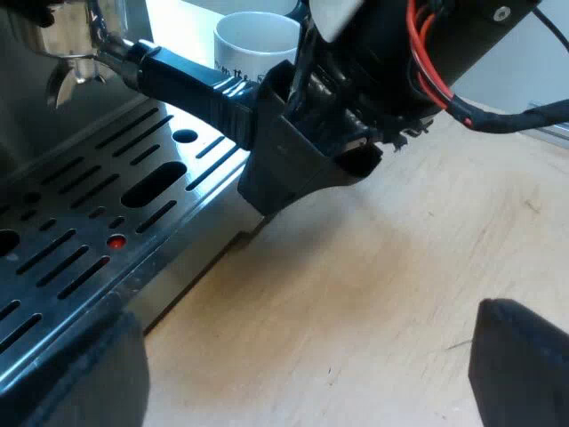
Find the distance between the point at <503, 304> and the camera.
Maybe 11 centimetres.

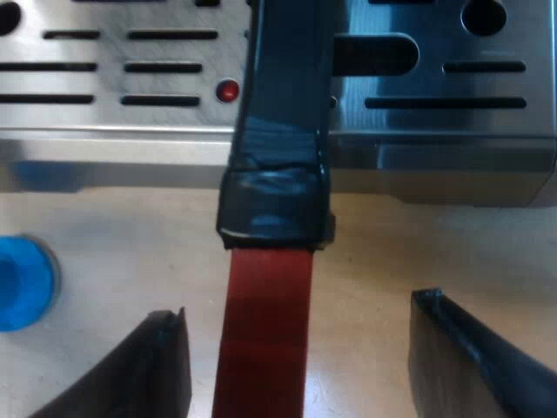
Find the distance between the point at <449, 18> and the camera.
Maybe 23 centimetres.

